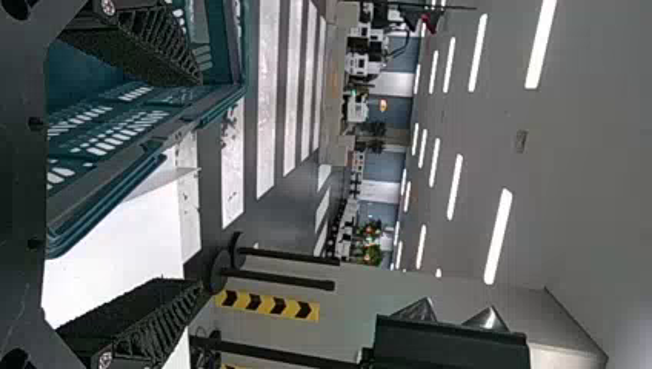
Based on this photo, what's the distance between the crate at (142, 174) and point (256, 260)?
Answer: about 298 centimetres
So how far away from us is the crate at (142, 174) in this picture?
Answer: about 24 centimetres
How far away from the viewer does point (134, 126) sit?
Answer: about 29 centimetres
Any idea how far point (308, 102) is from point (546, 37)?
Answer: about 305 centimetres
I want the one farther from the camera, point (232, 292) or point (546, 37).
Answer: point (546, 37)
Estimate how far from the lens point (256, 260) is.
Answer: about 308 centimetres
